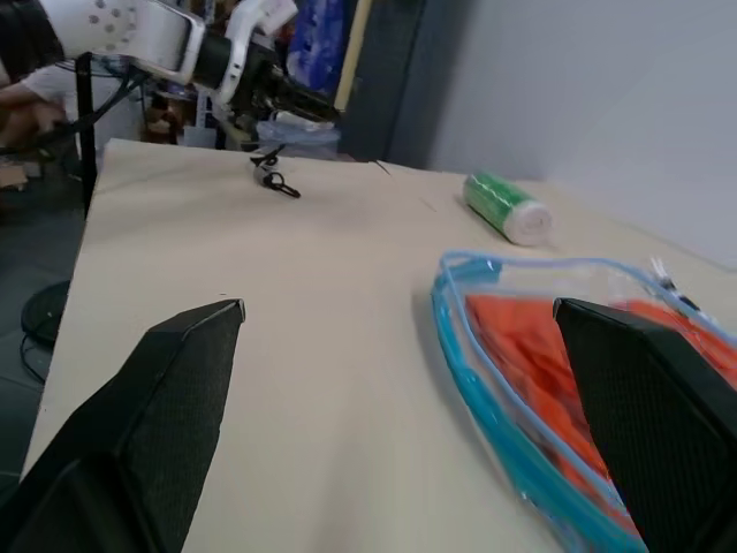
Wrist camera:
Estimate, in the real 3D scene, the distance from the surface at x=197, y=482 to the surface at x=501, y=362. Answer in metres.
0.238

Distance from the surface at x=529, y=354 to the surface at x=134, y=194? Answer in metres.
0.375

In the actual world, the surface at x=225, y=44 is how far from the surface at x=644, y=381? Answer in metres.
0.422

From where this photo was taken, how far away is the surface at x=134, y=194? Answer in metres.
0.429

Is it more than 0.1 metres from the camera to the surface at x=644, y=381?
no

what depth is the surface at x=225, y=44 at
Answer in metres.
0.392

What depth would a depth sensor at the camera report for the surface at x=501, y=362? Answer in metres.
0.282

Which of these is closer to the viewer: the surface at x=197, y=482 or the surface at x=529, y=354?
surface at x=197, y=482

